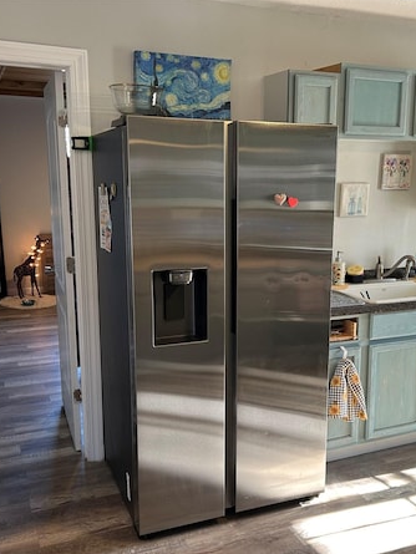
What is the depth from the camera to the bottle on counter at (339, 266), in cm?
358.2
